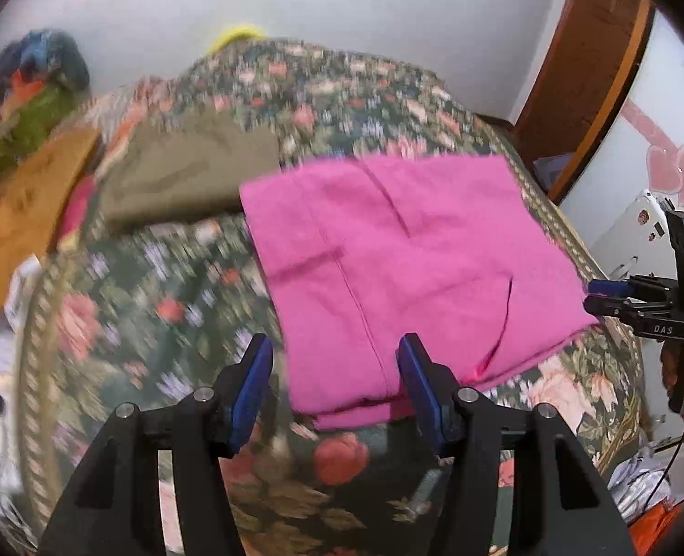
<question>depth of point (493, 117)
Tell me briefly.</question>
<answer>In this image, the depth of point (493, 117) is roughly 186.8 centimeters.</answer>
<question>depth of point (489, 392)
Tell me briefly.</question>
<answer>In this image, the depth of point (489, 392) is roughly 12.7 centimeters.</answer>
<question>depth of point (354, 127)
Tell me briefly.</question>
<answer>In this image, the depth of point (354, 127) is roughly 34.9 centimeters.</answer>
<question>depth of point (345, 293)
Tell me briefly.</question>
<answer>In this image, the depth of point (345, 293) is roughly 15.3 centimeters.</answer>
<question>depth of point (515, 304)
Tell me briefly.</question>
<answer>In this image, the depth of point (515, 304) is roughly 15.0 centimeters.</answer>
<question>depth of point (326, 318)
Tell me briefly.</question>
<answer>In this image, the depth of point (326, 318) is roughly 14.6 centimeters.</answer>
